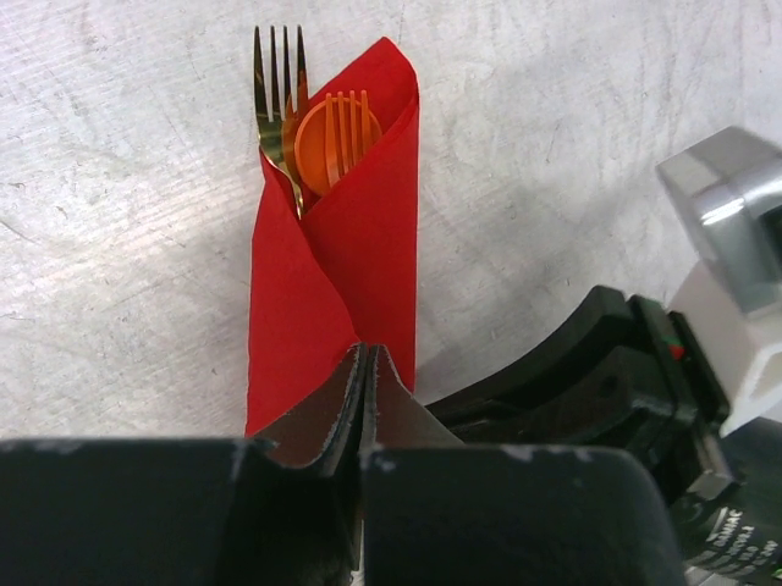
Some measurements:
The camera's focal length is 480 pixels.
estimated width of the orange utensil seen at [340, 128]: 0.029 m
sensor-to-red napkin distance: 0.196 m
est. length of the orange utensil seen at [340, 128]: 0.043 m
